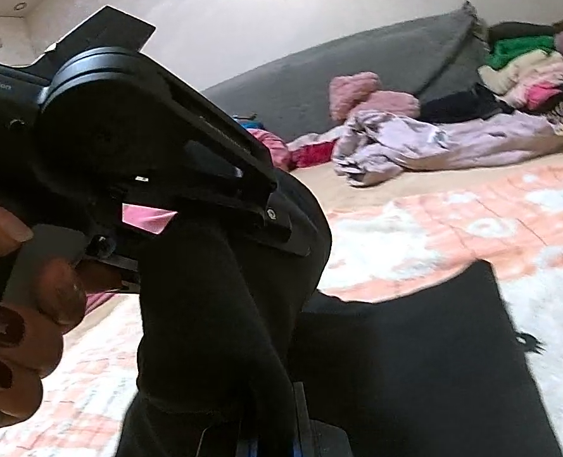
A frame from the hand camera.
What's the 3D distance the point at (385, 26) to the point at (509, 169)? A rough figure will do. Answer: approx 167 centimetres
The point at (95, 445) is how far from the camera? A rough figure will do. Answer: That's 25 centimetres.
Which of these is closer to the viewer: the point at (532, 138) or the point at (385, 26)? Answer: The point at (532, 138) is closer.
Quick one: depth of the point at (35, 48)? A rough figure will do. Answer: Somewhere near 254 centimetres.
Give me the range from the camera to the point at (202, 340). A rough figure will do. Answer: It's about 10 centimetres away.
